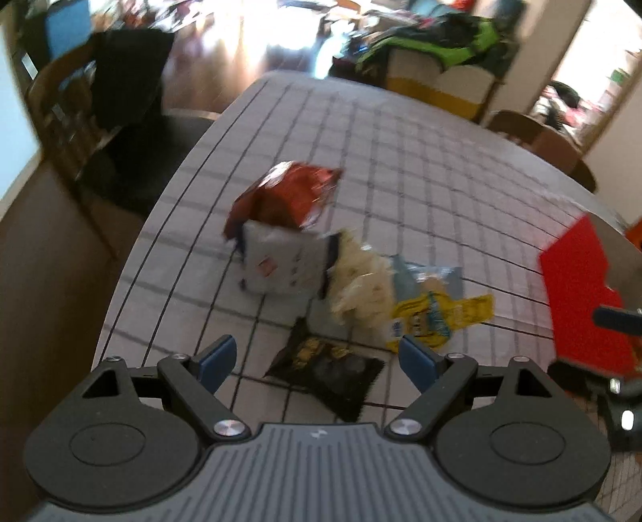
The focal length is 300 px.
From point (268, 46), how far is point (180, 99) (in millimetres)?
1323

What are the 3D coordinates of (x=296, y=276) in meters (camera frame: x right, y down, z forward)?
(-0.016, 0.007, 0.233)

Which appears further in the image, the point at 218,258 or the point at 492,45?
the point at 492,45

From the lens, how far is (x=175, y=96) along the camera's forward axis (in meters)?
1.74

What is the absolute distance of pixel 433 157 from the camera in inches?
16.10

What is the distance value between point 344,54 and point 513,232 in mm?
2463

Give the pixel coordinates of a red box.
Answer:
[582,289]

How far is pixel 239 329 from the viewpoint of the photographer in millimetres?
232

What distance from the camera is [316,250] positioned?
22.1 centimetres

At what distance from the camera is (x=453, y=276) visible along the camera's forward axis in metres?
0.28

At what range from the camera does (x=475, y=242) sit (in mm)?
334

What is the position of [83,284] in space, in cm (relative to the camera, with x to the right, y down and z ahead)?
(-96.0, 6.8, 95.7)

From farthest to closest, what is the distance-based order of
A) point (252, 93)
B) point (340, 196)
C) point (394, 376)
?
point (252, 93), point (340, 196), point (394, 376)

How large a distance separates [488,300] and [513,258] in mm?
130

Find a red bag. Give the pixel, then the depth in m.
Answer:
(281,201), 0.221 m

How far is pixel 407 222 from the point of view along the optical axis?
326 mm

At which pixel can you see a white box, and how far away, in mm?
[277,261], 224 mm

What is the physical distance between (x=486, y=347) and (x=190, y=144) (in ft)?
2.76

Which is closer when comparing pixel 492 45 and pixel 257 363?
pixel 257 363

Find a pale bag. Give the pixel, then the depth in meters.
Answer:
[361,285], 0.213 meters

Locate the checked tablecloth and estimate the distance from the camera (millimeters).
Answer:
(401, 169), 375 millimeters

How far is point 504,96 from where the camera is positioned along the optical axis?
5.222ft

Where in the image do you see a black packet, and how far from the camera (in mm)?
[325,370], 198 mm
